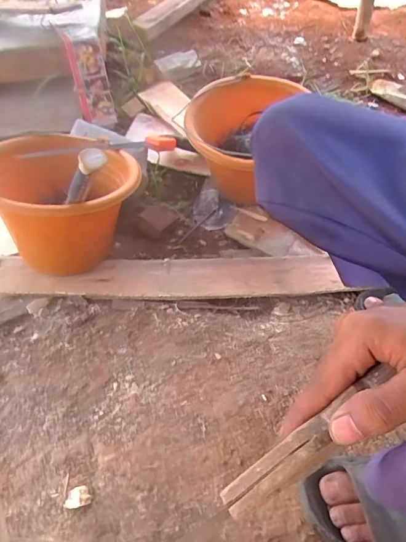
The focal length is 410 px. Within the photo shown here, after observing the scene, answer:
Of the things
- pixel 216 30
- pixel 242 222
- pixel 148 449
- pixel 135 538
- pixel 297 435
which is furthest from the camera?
pixel 216 30

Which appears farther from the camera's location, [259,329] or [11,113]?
[11,113]

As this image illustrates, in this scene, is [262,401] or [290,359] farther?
[290,359]

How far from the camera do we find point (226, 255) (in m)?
0.82

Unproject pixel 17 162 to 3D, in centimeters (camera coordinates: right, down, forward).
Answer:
(-31.1, -18.1, 68.4)

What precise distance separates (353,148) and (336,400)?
31.4cm

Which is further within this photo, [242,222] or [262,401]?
[242,222]

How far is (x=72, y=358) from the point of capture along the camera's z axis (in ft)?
1.91

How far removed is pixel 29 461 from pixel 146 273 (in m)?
0.33

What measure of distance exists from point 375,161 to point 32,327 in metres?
0.53

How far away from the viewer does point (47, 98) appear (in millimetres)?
846

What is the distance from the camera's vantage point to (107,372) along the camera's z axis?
0.57 metres

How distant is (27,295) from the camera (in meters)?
0.65

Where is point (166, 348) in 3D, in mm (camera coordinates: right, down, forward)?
(-54, 115, 606)

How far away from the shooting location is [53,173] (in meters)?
0.73

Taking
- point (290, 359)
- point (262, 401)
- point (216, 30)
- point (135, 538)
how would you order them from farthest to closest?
point (216, 30)
point (290, 359)
point (262, 401)
point (135, 538)

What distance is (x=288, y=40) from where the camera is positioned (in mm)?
1219

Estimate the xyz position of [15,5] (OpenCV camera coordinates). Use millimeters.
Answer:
(-388, -549, 847)

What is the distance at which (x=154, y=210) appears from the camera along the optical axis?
82.3 cm

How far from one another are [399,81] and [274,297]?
0.80m

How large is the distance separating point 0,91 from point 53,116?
0.13 metres

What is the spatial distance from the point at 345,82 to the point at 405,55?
22.9 cm

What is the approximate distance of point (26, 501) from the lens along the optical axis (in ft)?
1.52
